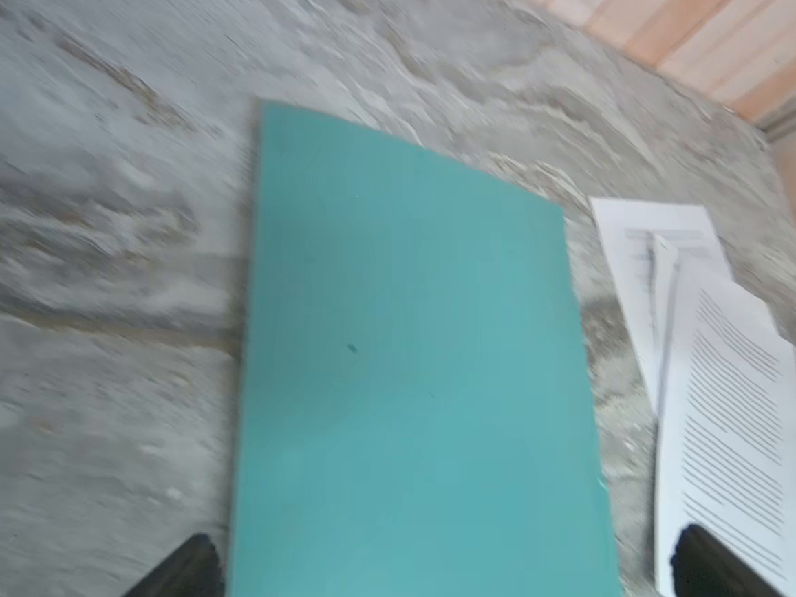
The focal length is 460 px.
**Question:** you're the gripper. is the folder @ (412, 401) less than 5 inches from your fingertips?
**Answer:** Nope.

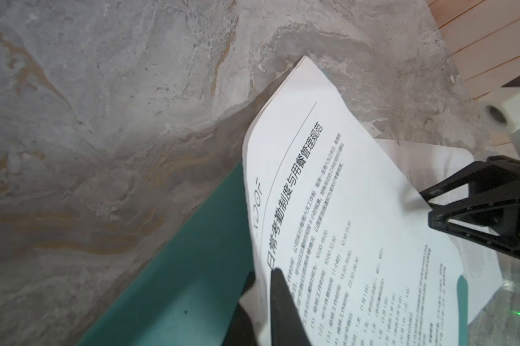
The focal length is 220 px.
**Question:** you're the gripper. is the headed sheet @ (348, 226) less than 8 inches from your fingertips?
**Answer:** Yep.

